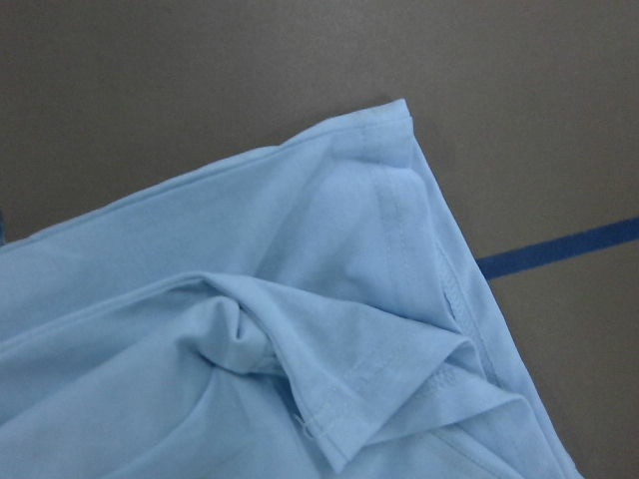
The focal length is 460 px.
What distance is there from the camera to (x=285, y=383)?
0.588 feet

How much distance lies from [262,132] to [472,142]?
0.089 metres

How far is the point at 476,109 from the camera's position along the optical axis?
19.7 centimetres

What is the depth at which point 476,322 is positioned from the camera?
0.189m

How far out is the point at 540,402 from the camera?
0.192 meters

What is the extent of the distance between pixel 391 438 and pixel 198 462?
75mm

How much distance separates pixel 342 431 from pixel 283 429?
0.076ft

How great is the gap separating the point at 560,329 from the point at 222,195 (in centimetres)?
15.3

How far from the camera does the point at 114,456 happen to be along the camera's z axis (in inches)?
6.48

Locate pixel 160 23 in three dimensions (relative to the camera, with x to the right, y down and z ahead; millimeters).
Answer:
(-65, -87, 187)

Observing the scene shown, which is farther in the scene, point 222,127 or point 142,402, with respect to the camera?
point 222,127

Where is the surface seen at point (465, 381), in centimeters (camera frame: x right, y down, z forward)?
(5.8, 5.8, 18.5)

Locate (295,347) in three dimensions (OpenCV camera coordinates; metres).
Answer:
(-0.010, 0.042, 0.174)

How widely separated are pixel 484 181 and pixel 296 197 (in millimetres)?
81

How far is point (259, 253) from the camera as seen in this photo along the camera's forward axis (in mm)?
180

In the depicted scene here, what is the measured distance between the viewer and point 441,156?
19.5 centimetres

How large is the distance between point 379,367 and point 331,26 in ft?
0.462

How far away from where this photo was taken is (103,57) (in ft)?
0.606

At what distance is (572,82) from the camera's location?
202 mm

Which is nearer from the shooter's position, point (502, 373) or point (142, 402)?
point (142, 402)
